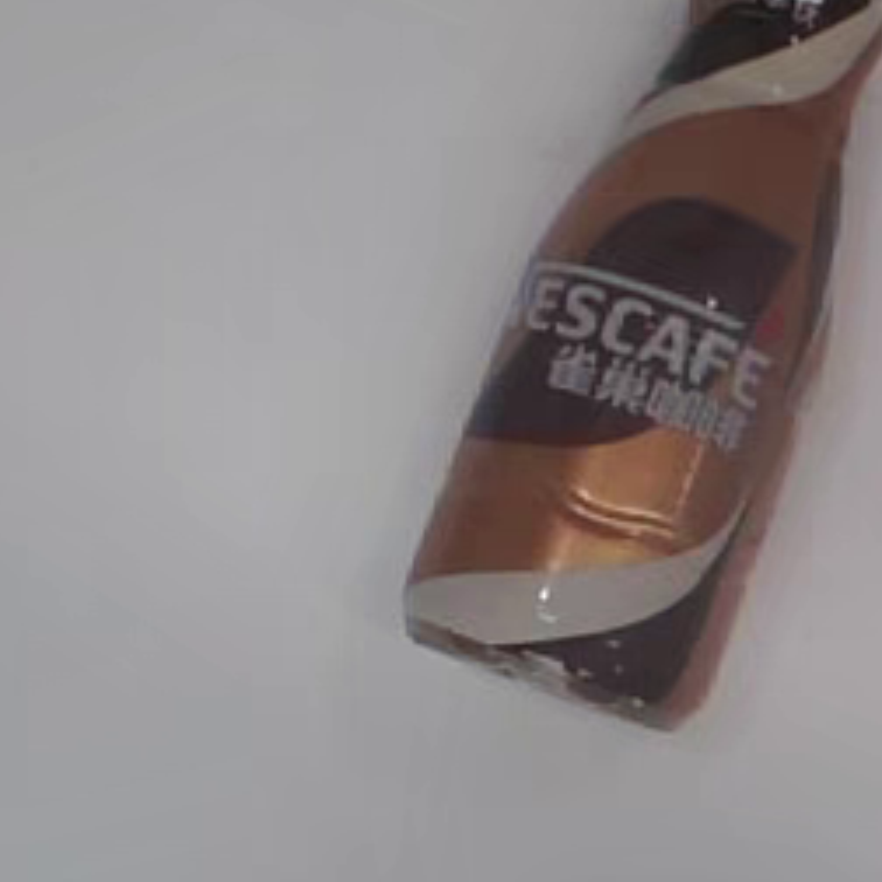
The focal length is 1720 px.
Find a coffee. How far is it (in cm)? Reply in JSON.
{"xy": [649, 414], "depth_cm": 29.1}
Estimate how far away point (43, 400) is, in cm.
34.9
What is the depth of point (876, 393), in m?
0.352
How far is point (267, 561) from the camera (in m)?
0.348
